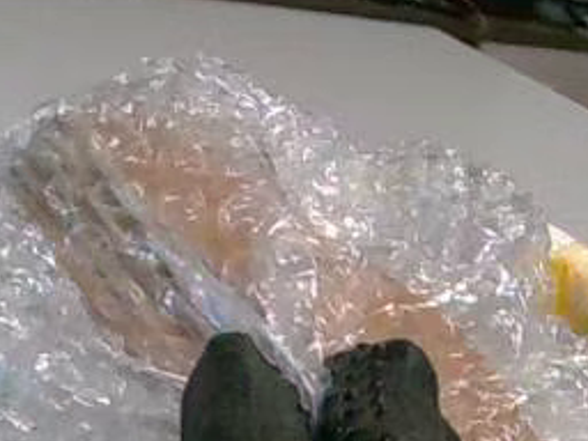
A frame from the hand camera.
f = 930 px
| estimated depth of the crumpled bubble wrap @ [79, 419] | 11.3 centimeters |
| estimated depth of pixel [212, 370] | 9.1 centimeters |
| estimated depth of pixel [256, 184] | 13.0 centimeters |
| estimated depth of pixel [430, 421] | 7.9 centimeters |
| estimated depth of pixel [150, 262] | 12.0 centimeters |
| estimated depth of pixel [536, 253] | 14.2 centimeters |
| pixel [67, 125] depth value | 13.3 centimeters |
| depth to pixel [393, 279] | 12.6 centimeters |
